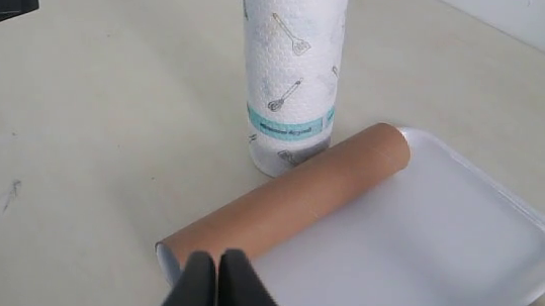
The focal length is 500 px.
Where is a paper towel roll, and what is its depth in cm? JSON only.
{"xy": [293, 43], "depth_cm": 37.9}
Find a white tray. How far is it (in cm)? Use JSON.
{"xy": [425, 266], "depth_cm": 42.2}
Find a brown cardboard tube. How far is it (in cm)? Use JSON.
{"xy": [303, 200], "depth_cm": 42.1}
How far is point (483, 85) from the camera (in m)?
0.59
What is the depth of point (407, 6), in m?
0.72
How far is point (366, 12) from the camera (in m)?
0.71
